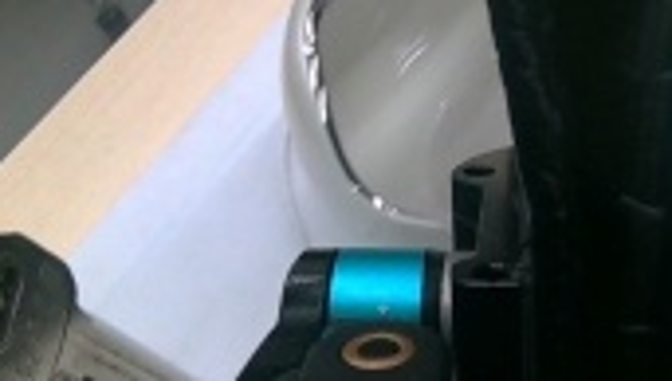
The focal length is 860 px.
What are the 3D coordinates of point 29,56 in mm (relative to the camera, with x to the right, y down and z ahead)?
(-410, -183, 1292)

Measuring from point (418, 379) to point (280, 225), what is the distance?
0.871 feet

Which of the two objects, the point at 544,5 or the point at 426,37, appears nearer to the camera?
the point at 544,5

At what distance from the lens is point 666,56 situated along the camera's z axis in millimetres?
76

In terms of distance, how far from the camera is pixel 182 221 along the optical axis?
1.162 feet

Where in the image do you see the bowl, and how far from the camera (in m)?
[398, 72], 0.254 m

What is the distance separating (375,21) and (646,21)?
172 millimetres

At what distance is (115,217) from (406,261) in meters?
0.285

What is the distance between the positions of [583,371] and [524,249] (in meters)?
0.014

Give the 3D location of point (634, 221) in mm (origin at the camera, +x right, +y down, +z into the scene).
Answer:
(29, 3, 80)

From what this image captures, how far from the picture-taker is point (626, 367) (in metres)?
0.082

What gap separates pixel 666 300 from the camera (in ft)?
0.264

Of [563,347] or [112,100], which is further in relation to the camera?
[112,100]

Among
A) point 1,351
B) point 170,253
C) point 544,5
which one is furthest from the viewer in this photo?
point 170,253

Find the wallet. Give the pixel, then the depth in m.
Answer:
(607, 37), 0.077 m

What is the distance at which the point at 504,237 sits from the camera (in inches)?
3.58

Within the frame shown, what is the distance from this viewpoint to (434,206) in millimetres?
246

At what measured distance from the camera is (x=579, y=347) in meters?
0.083

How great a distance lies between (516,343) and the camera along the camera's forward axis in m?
0.083
